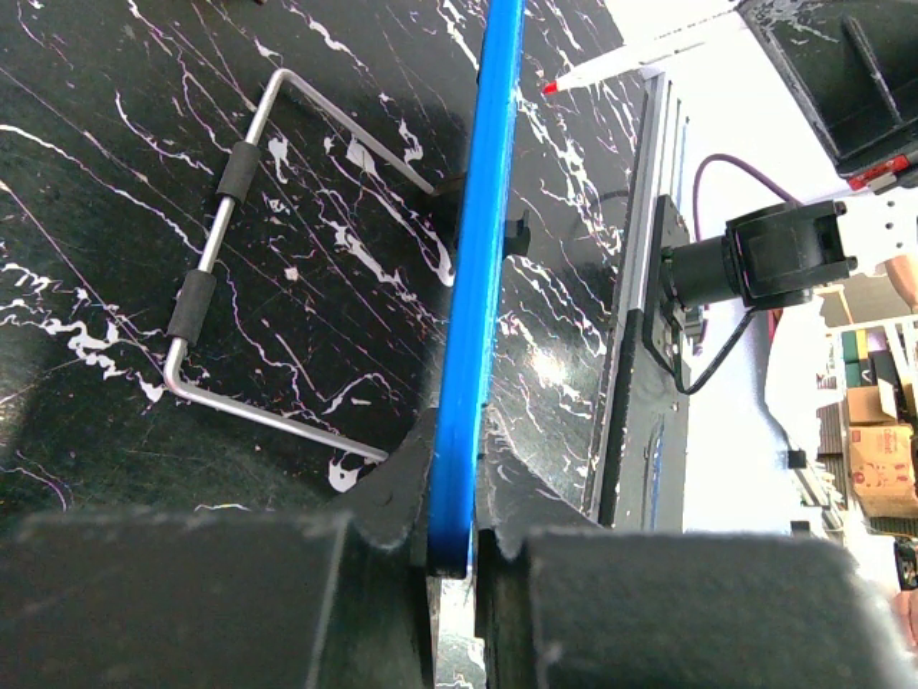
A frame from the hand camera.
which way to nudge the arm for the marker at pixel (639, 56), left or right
That's right.
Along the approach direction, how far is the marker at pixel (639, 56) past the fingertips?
The marker at pixel (639, 56) is 14.8 centimeters ahead.
